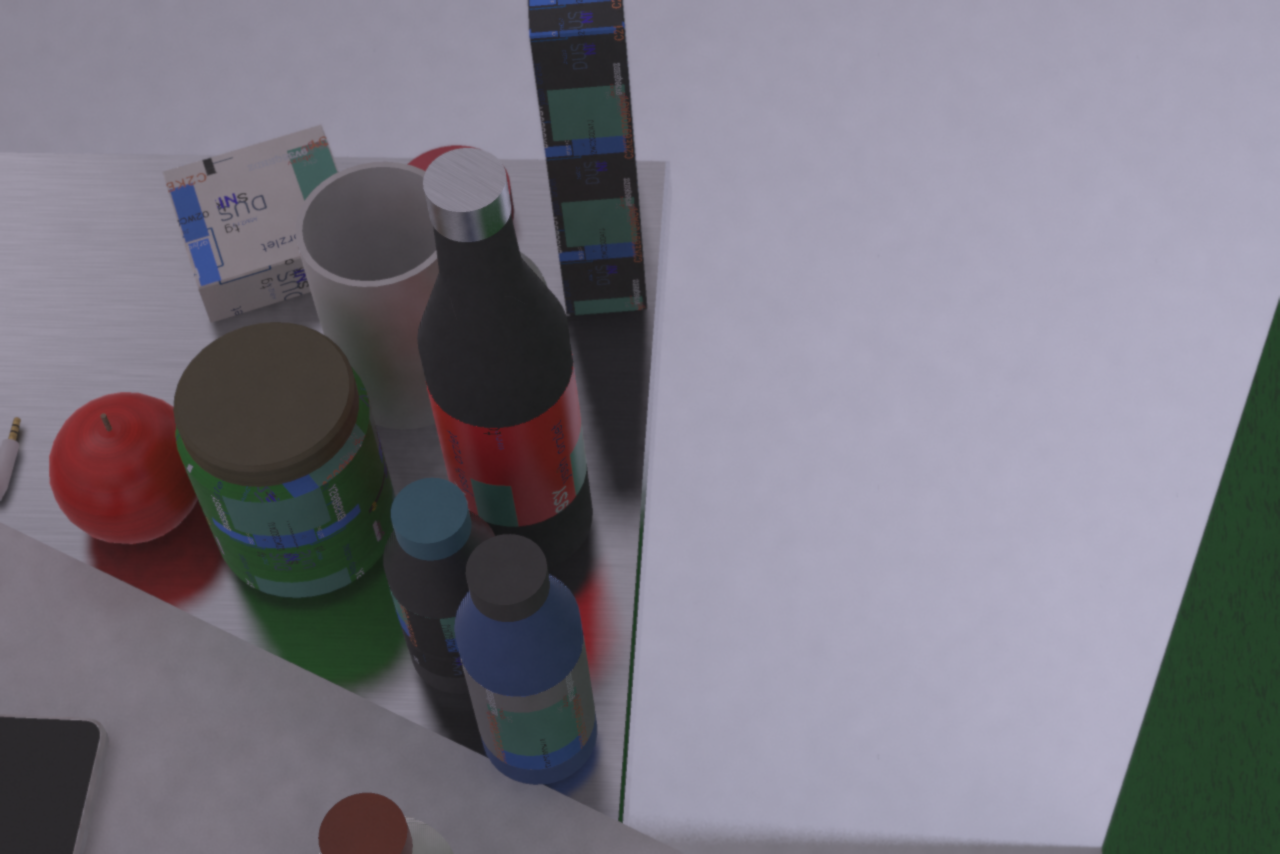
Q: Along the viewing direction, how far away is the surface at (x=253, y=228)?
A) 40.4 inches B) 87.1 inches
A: A
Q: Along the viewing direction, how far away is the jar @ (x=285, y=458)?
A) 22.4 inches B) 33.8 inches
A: B
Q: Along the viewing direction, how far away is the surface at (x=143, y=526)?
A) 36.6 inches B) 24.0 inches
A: A
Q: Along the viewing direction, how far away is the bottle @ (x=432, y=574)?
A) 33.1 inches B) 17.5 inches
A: A
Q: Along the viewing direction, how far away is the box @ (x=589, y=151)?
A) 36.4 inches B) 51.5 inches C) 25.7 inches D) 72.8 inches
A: A
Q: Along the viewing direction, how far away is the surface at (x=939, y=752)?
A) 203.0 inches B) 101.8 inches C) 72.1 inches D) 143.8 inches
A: C
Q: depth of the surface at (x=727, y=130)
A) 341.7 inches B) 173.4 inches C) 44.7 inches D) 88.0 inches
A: D
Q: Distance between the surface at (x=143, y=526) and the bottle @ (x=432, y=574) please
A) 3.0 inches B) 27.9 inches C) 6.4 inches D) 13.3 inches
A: C
